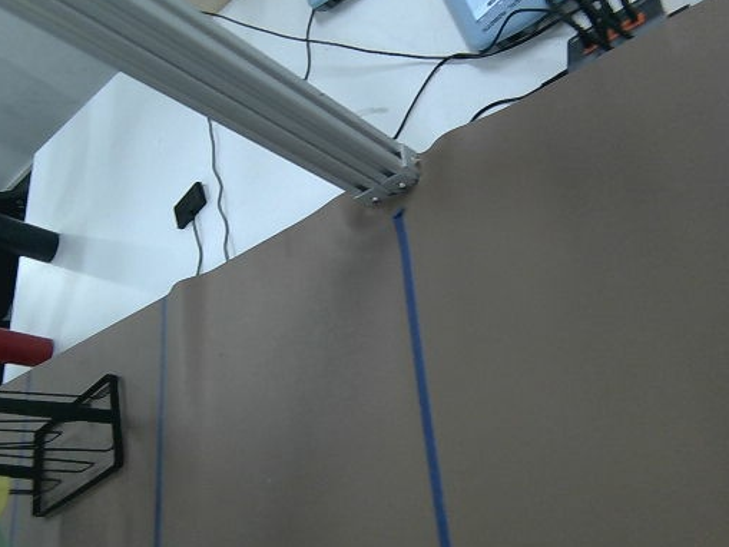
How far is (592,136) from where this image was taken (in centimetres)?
51.8

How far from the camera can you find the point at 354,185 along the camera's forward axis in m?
0.623

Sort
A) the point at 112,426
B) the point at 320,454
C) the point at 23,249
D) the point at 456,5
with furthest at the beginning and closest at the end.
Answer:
the point at 23,249 > the point at 112,426 > the point at 456,5 > the point at 320,454

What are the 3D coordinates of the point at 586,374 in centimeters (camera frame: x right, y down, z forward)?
(15.9, 7.2, 46.9)

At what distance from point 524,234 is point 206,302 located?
466mm

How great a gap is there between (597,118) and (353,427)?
344 millimetres

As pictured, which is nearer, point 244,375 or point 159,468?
point 244,375

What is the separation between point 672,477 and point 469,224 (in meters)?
0.265

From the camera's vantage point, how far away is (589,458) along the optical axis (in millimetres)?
451

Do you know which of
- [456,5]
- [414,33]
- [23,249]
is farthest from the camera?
[23,249]

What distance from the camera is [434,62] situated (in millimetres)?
778

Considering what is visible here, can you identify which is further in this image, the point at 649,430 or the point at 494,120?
the point at 494,120

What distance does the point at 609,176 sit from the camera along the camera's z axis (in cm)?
49.8

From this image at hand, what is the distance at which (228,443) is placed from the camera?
74.9 cm

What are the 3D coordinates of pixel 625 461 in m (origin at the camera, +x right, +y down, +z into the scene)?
(0.174, 0.126, 0.433)

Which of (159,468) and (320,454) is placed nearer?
(320,454)

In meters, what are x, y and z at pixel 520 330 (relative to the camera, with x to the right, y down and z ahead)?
(0.123, 0.045, 0.517)

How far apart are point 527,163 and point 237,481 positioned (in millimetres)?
454

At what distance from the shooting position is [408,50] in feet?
2.657

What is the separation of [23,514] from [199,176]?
613 millimetres

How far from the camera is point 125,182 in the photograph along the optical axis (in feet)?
4.118

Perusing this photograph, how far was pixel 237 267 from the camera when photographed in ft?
2.719

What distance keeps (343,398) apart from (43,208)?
1.166 m
